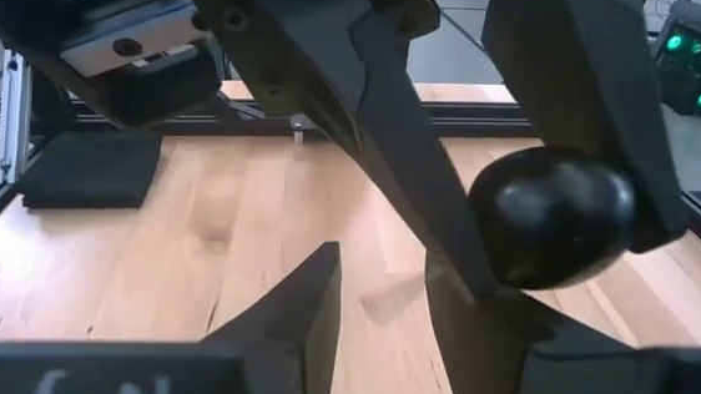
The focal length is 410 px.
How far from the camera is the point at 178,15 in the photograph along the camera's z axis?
0.104m

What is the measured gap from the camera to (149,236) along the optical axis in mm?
375

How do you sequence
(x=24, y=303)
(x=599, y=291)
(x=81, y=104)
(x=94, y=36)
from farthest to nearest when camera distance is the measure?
(x=81, y=104) > (x=599, y=291) > (x=24, y=303) > (x=94, y=36)

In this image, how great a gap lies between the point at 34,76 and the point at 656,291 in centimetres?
67.2

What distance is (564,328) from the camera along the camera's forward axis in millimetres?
62

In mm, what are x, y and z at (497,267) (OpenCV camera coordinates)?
(30, 15, 84)

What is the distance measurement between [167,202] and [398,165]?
1.275 ft

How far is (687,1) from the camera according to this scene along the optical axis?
119.96 inches

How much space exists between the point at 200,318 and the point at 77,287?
0.109 meters

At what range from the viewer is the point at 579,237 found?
0.077 meters

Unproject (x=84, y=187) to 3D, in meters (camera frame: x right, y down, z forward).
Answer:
(-0.264, -0.009, 0.395)

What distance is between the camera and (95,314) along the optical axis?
302 mm

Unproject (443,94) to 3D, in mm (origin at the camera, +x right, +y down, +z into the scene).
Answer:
(151, -167, 666)

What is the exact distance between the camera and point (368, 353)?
0.956ft

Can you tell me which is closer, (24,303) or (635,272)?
(24,303)

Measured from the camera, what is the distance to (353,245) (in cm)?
38.2

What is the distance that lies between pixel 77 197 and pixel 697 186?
2.648 meters

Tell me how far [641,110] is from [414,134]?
4.6cm

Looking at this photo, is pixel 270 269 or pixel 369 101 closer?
pixel 369 101

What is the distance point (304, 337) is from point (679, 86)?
3621mm

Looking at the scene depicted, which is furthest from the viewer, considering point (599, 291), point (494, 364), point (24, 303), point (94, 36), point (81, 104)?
point (81, 104)

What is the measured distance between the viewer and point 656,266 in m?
0.382

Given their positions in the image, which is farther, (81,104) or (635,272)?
(81,104)
